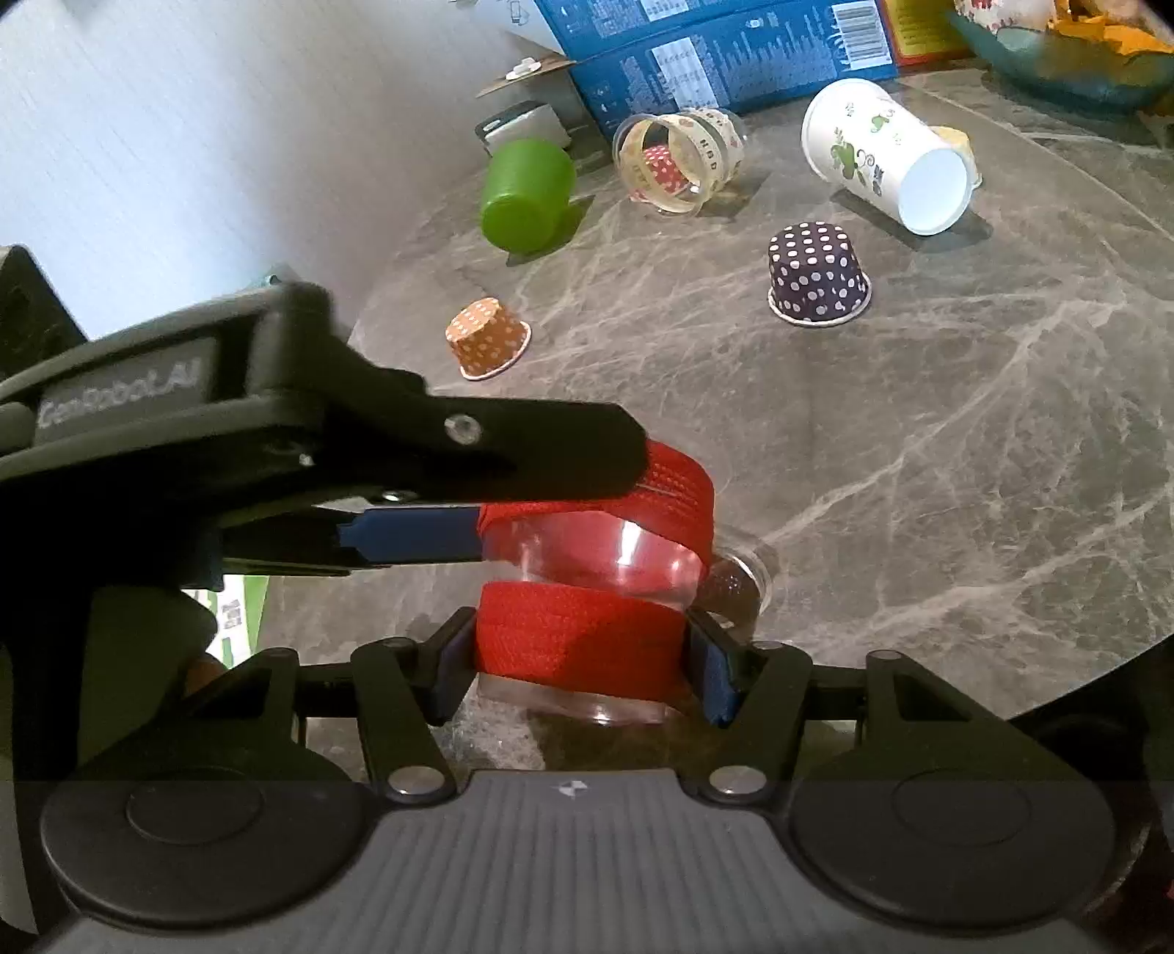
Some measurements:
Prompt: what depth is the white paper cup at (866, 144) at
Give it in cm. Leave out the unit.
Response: 19.6

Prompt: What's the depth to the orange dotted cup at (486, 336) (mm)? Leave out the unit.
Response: 287

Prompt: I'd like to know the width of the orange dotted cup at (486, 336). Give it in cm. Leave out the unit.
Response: 4.1

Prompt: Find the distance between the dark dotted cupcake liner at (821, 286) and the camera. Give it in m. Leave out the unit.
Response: 0.198

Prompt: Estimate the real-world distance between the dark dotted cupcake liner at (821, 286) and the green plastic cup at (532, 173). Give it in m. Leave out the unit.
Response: 0.249

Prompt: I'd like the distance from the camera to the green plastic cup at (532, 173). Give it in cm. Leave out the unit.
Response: 35.0

